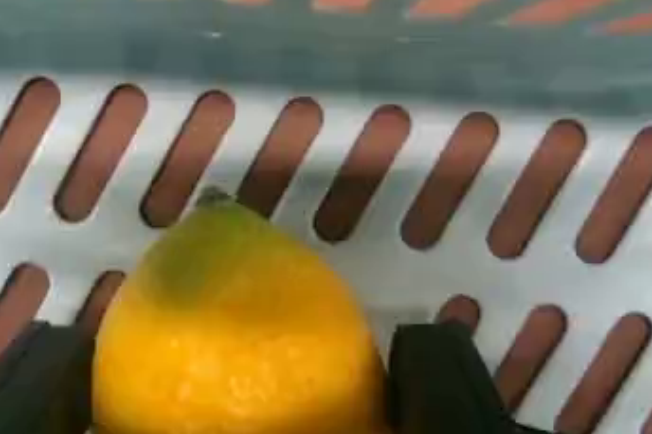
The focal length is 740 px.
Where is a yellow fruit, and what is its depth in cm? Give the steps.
Pixel: (241, 389)
Endpoints: (91, 377), (383, 377)
Span in the image = 383 - 91 = 292 px
True span: about 5.1 cm
Distance from the camera = focal length * true span / span in the image = 740 * 5.1 / 292 = 12.9 cm
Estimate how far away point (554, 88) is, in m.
0.179
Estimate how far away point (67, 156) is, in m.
0.183
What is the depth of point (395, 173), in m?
0.181
